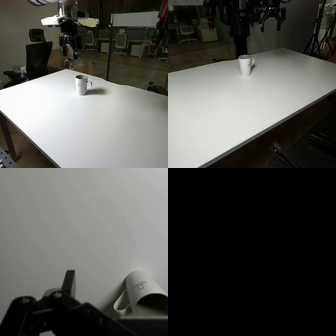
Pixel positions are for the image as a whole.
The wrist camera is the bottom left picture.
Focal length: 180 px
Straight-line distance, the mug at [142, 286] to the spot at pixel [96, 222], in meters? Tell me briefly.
The mug at [142, 286] and the spot at pixel [96, 222] sit about 0.183m from each other.
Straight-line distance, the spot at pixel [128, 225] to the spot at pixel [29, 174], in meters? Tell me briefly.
The spot at pixel [128, 225] and the spot at pixel [29, 174] sit about 0.255m from each other.
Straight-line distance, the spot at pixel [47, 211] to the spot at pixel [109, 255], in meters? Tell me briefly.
The spot at pixel [47, 211] and the spot at pixel [109, 255] sit about 0.184m from each other.
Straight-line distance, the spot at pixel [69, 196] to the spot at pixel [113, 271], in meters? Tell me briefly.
The spot at pixel [69, 196] and the spot at pixel [113, 271] sit about 0.217m from each other.
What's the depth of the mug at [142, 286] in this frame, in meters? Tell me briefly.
The distance between the lens and the mug at [142, 286] is 0.376m.
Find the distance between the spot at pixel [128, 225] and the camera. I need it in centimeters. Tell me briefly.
The spot at pixel [128, 225] sits 44.1cm from the camera.
